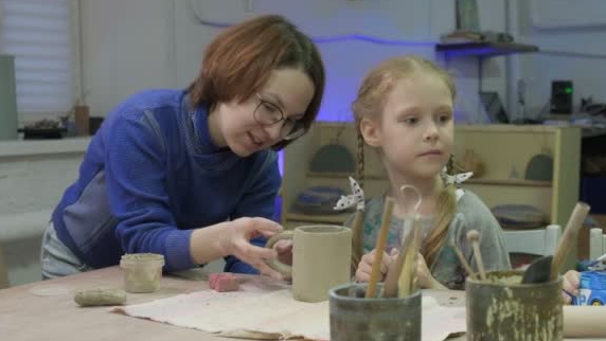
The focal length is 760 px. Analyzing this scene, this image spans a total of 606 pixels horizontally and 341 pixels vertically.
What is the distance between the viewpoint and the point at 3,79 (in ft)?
9.12

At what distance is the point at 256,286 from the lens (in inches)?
54.1

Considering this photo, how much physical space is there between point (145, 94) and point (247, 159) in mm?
263

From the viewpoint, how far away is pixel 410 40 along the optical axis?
557cm

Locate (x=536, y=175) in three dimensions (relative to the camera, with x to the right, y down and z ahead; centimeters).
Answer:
(117, 2, 384)

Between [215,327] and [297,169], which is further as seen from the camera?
[297,169]

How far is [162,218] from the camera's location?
151 cm

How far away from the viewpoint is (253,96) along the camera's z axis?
4.92 feet

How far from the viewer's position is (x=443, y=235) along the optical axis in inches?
61.9

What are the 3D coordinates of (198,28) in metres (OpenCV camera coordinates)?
(-0.51, -0.70, 3.75)

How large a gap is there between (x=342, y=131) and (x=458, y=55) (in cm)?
218

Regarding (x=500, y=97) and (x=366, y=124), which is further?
(x=500, y=97)

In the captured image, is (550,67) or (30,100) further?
(550,67)

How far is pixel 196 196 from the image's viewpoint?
1.65m

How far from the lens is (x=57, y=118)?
10.3ft

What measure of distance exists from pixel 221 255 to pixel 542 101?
5751 mm

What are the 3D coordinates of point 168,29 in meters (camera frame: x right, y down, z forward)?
(-0.63, -0.66, 3.57)

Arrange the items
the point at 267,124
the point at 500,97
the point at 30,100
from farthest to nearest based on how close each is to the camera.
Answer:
the point at 500,97
the point at 30,100
the point at 267,124

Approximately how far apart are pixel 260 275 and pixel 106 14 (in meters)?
2.13

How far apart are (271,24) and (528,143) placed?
2652 mm

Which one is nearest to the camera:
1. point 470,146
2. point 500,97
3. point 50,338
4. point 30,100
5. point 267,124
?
point 50,338

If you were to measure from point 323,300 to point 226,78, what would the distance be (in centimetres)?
54

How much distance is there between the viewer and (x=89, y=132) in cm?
311
